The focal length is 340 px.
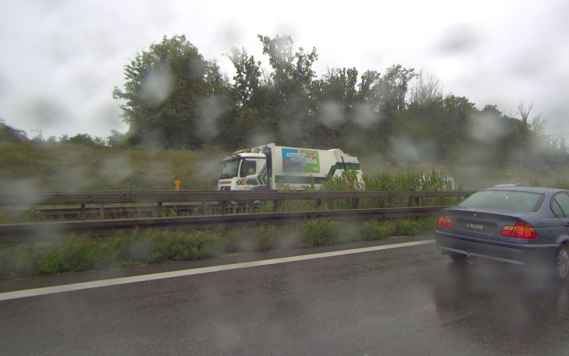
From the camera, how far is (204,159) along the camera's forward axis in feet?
122

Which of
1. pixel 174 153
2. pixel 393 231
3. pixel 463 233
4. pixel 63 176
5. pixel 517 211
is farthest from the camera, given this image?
pixel 174 153

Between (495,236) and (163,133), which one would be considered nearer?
(495,236)

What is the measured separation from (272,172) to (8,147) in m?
26.1

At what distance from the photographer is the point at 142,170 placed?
30873mm

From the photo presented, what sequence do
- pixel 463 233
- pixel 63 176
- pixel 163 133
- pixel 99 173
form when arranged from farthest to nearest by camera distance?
pixel 163 133 > pixel 99 173 > pixel 63 176 > pixel 463 233

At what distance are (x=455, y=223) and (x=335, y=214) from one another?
3604 millimetres

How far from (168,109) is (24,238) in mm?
40798

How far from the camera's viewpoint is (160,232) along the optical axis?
612 cm

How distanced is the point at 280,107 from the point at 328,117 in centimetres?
1577

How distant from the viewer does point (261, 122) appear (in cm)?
5664

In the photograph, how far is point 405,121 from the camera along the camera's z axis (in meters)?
75.6

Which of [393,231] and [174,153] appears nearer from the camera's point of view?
[393,231]

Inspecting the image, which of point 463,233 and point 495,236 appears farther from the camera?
point 463,233

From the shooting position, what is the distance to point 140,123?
45789 mm

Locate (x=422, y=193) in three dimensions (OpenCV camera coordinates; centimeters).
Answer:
(438, 47, 1086)

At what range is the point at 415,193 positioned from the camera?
10.6 metres

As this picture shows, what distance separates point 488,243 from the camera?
198 inches

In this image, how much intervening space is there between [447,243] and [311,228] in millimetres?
3236

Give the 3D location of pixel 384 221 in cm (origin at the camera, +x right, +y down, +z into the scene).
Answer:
(279, 116, 953)

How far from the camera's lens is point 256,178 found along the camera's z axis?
17.9 metres

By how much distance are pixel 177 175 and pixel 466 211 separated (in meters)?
29.3

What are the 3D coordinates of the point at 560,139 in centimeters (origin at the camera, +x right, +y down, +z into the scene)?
(2066, -275, 2588)
